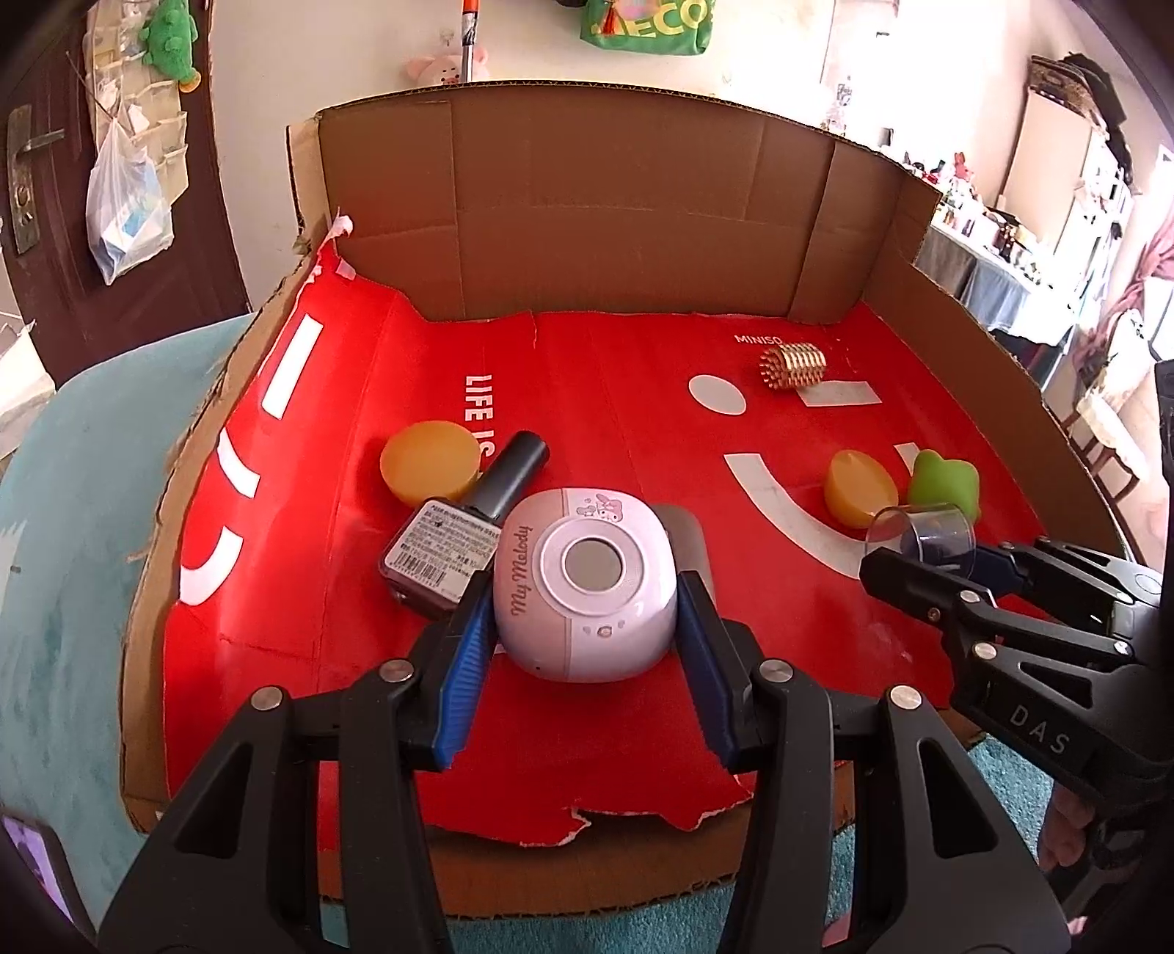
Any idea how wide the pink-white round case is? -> about 0.043 meters
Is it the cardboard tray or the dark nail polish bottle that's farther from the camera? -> the cardboard tray
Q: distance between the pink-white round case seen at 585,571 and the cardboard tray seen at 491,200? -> about 0.194 meters
